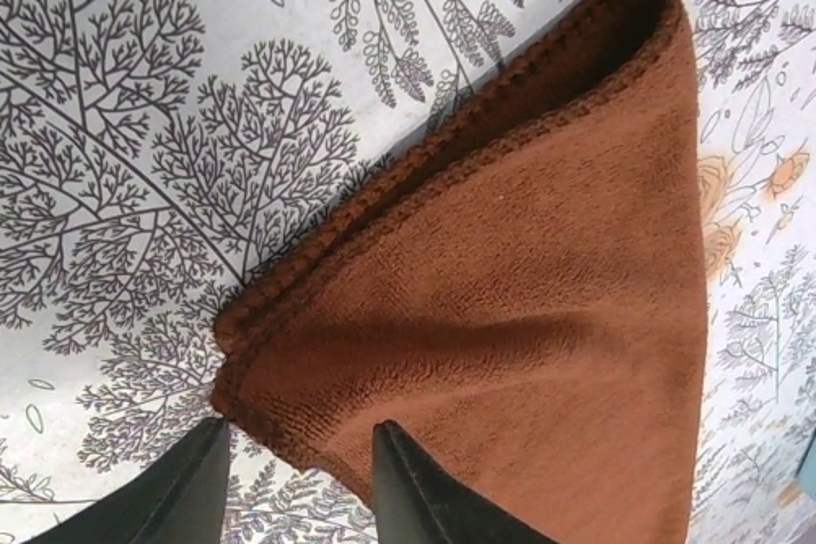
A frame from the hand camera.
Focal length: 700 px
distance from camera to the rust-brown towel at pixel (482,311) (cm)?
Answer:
19.2 centimetres
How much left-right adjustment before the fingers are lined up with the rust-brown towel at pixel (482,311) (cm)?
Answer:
right 4.9 centimetres
